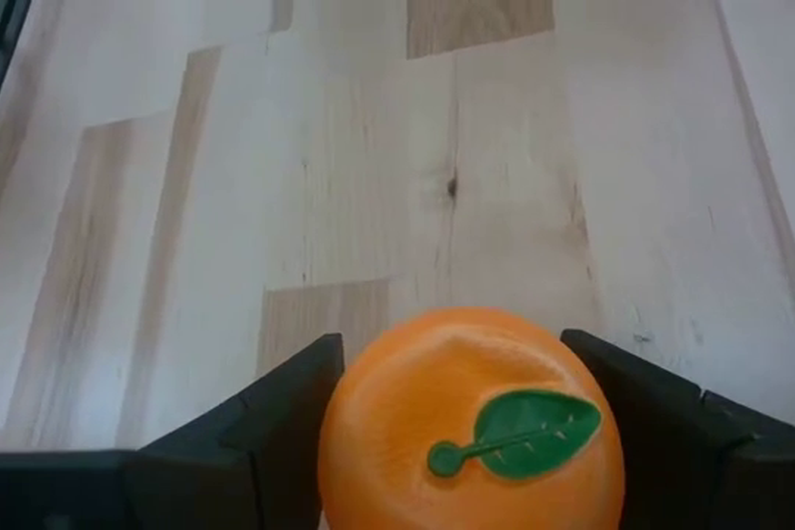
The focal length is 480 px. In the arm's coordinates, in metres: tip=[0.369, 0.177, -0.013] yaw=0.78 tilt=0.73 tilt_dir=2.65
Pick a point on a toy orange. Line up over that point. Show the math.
Toy orange: pixel (473, 433)
Going straight down, the gripper lands at: (455, 350)
Error right in the picture ≈ 0.007 m
Error up in the picture ≈ -0.018 m
Picture right, in the arm's axes = (cos(yaw), sin(yaw)) = (cos(0.78), sin(0.78)) = (0.711, 0.703)
Picture up, in the arm's axes = (-sin(yaw), cos(yaw)) = (-0.703, 0.711)
Move = error right · picture right + error up · picture up = 0.007 · (0.711, 0.703) + (-0.018) · (-0.703, 0.711) = (0.018, -0.008) m
Target = tip + move = (0.369, 0.177) + (0.018, -0.008) = (0.387, 0.169) m
Distance to move = √(0.018² + (-0.008)²) = 0.01970 m
Lined up already (within 0.02 m)? 0.01970 < 0.02, so yes
